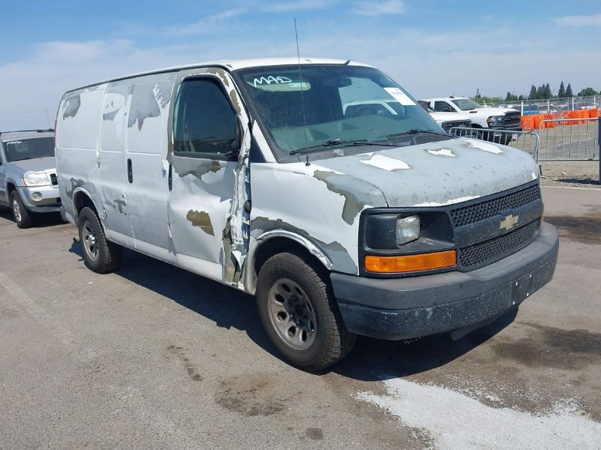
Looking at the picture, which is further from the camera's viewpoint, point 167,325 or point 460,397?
point 167,325

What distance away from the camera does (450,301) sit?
3447 mm

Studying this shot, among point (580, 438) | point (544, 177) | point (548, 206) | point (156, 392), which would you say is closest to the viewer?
point (580, 438)

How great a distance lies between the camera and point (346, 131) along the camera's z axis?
172 inches

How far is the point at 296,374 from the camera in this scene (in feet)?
13.6

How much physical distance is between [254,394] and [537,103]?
37317 millimetres

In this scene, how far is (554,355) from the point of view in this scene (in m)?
4.24

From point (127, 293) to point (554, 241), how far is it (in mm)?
4255

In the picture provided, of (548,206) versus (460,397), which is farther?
(548,206)

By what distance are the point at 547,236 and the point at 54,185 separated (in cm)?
918

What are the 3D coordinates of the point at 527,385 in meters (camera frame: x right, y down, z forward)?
(1.47, 1.04, 3.82)

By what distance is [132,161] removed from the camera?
5.52 m

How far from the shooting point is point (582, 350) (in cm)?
429

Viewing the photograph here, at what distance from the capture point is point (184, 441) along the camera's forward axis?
11.2 ft

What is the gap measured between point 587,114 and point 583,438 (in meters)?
31.3

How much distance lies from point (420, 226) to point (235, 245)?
147cm

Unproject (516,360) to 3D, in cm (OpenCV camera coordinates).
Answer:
(153, 96, 418)

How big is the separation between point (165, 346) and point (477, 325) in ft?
8.13

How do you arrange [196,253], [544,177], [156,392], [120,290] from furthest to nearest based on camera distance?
1. [544,177]
2. [120,290]
3. [196,253]
4. [156,392]

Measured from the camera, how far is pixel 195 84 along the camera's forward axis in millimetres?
4773

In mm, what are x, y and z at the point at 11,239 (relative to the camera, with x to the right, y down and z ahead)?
(-4981, 247, 10112)

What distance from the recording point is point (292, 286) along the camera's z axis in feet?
13.0
